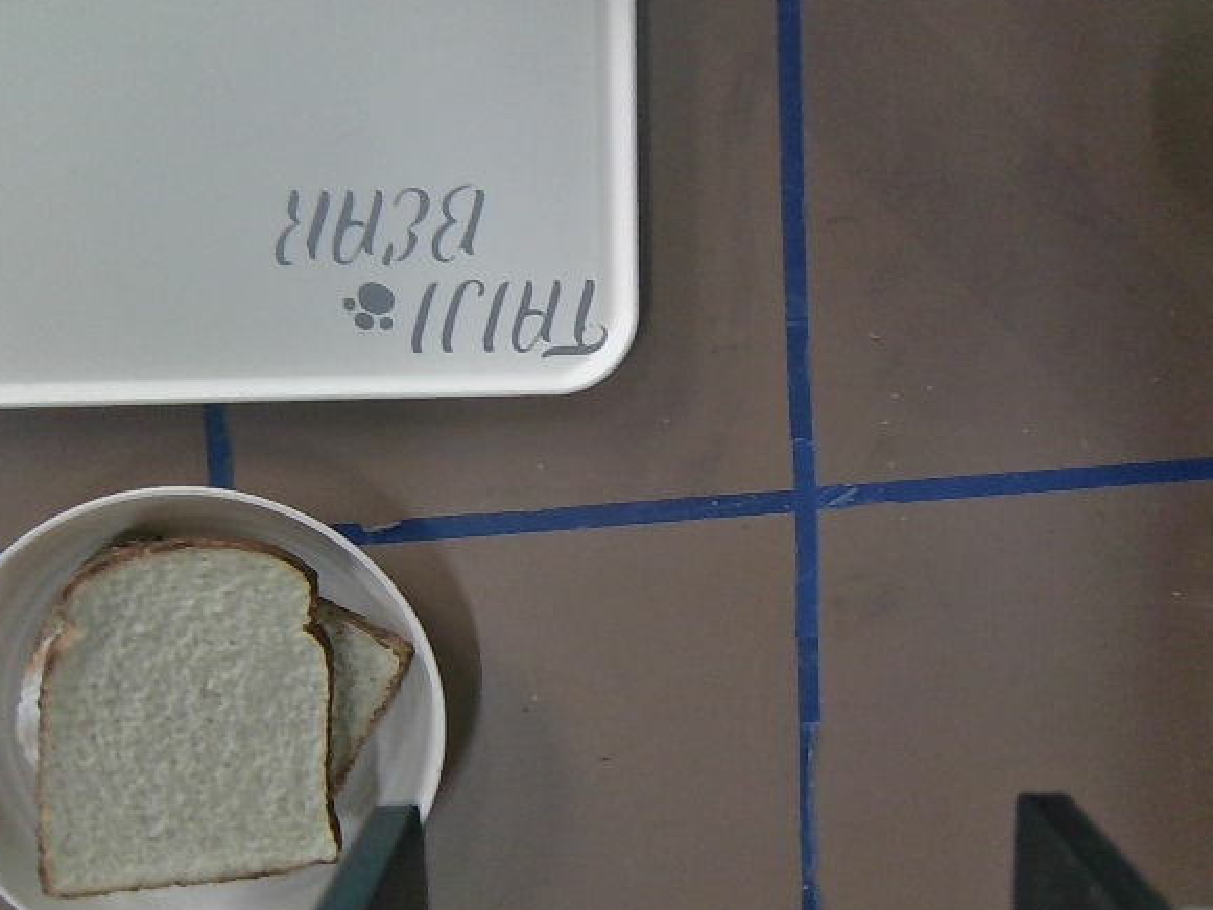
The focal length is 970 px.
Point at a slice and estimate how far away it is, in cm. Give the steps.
Position in the image: (184, 704)
Opposite edges: (173, 541), (190, 880)
Size in pixels = √((190 - 173)² + (880 - 541)²) = 339 px
Actual size ≈ 13.3 cm
Distance from the camera = focal length · actual size / size in pixels = 970 · 13.3 / 339 = 38.1 cm
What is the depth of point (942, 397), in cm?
42.6
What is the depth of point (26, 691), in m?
0.38
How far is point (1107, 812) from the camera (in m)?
0.45
